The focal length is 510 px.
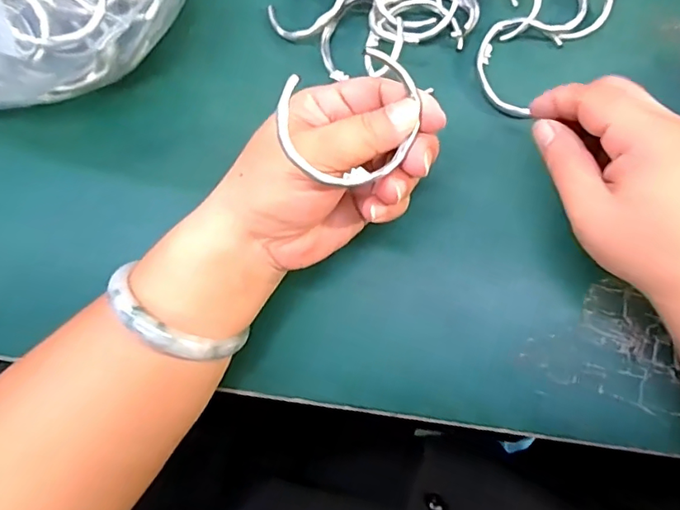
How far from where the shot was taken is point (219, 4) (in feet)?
1.11

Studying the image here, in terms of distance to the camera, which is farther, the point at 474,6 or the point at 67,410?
the point at 474,6

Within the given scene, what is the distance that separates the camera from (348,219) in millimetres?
263

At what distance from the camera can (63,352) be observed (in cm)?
26.5

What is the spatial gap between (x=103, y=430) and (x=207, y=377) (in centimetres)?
4.6

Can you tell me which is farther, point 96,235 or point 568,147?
point 96,235

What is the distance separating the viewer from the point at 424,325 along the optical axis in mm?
282

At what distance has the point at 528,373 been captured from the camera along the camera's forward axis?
0.27 m

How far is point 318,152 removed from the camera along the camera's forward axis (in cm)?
22.3

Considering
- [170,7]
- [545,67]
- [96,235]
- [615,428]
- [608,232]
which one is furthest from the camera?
[96,235]

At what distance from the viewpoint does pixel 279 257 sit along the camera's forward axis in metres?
0.25

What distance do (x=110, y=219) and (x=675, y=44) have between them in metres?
0.38

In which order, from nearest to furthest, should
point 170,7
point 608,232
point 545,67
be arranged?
point 608,232 → point 545,67 → point 170,7

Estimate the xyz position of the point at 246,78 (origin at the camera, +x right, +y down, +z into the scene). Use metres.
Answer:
(-0.059, -0.118, 0.343)

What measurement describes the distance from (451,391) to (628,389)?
9.4 cm

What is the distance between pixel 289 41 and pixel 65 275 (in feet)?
0.67

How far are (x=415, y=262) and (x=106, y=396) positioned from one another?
6.22 inches

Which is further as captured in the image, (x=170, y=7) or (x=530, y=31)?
(x=170, y=7)

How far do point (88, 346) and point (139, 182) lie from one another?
137 millimetres

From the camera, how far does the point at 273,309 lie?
0.993ft

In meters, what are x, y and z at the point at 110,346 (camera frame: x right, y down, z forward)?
(-0.100, 0.039, 0.263)

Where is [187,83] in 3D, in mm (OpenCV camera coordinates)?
(-96, -114, 347)

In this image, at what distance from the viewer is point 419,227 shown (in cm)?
28.9
